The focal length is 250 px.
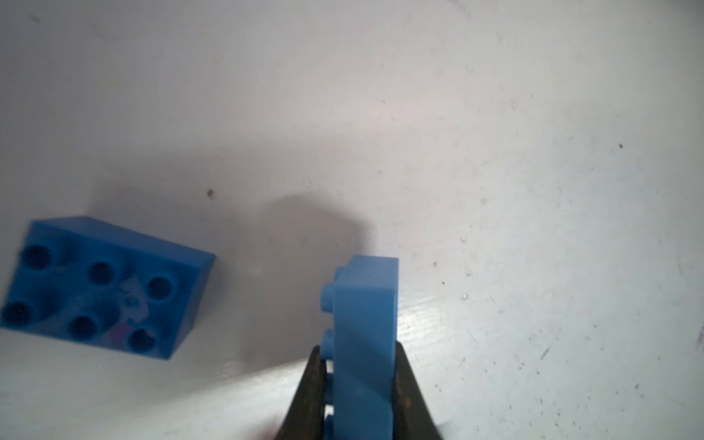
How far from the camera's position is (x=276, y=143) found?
10.1cm

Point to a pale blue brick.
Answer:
(366,312)

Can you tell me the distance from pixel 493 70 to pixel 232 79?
11.9cm

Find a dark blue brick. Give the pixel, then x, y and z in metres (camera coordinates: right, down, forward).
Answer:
(103, 290), at (-0.077, 0.022, 0.077)

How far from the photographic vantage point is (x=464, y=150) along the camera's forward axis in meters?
0.119

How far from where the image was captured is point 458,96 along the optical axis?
0.117 meters

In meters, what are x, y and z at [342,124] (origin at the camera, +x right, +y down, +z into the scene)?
(-0.003, -0.036, 0.106)

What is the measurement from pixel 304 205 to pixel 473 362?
0.117 metres

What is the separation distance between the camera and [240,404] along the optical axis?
10.7cm

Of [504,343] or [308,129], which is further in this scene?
[504,343]

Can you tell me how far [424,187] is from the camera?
116 millimetres

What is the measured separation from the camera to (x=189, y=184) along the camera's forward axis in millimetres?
95

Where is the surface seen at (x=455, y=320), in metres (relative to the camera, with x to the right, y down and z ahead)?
(0.054, 0.050, 0.126)

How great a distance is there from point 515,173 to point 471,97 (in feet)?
0.141

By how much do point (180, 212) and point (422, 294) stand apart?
0.362ft

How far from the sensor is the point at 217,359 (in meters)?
0.103

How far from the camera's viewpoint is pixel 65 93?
8.5 cm
